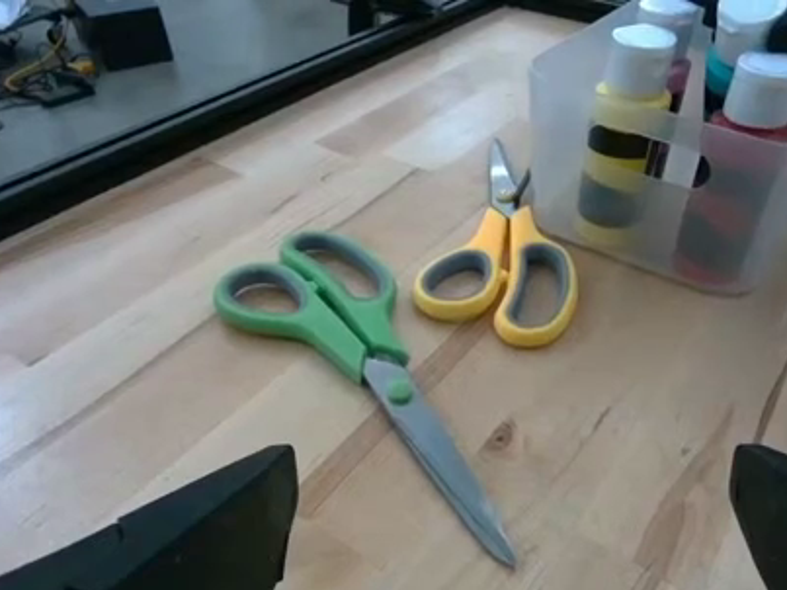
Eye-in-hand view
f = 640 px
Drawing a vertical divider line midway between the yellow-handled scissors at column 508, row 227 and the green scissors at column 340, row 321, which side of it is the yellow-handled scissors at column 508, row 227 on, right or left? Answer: right
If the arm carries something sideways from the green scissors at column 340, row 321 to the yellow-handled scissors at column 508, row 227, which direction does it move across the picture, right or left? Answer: right
